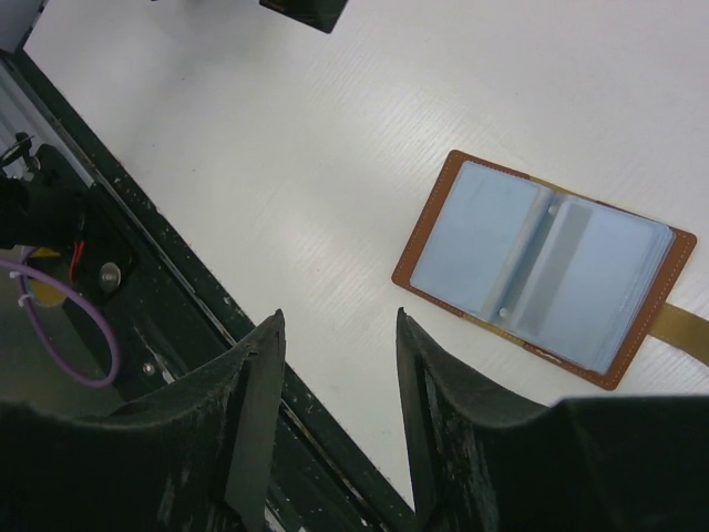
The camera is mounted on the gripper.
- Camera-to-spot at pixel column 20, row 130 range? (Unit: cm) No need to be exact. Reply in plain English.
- 50 cm from the camera.
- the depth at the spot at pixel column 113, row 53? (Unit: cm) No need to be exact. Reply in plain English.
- It's about 45 cm away.
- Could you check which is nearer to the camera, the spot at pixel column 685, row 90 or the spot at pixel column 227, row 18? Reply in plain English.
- Going with the spot at pixel column 685, row 90.
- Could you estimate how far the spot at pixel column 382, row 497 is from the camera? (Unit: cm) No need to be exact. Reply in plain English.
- The spot at pixel column 382, row 497 sits about 32 cm away.
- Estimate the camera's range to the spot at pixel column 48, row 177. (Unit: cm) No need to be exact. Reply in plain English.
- I'd estimate 47 cm.
